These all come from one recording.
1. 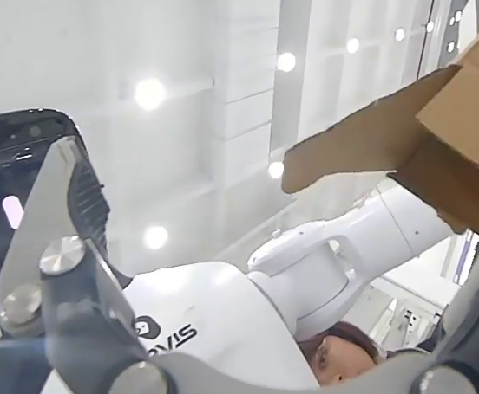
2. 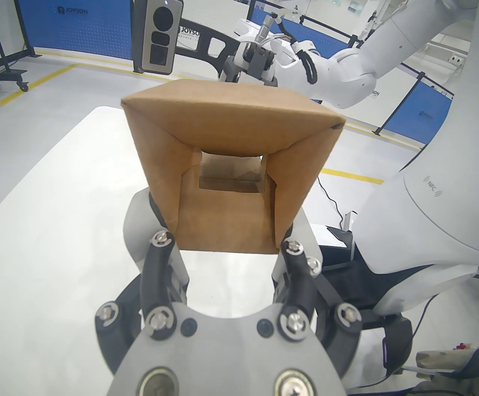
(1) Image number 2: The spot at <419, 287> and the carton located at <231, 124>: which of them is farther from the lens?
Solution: spot at <419, 287>
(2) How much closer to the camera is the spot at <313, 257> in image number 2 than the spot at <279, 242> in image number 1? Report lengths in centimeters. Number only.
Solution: 48
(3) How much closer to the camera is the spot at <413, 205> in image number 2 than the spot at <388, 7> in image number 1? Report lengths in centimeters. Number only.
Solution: 500
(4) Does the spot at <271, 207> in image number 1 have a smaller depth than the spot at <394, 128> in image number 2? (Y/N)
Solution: N
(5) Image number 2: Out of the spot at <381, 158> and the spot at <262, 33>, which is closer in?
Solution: spot at <262, 33>
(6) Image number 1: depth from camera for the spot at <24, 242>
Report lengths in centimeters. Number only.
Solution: 10
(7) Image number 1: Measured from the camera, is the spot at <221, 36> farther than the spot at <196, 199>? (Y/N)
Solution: N
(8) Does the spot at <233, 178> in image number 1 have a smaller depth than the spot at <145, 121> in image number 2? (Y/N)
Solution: N
